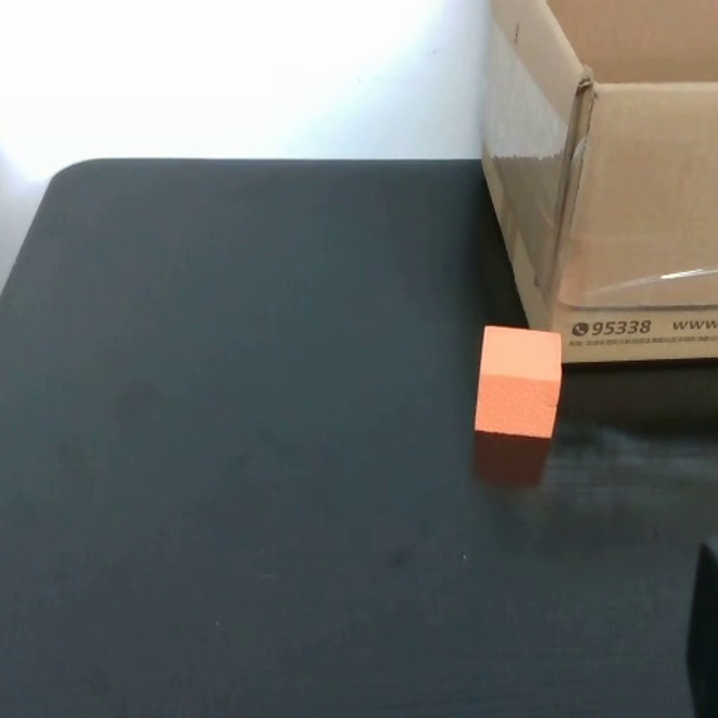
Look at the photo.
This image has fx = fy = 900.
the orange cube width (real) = 0.036 m.
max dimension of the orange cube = 0.051 m.
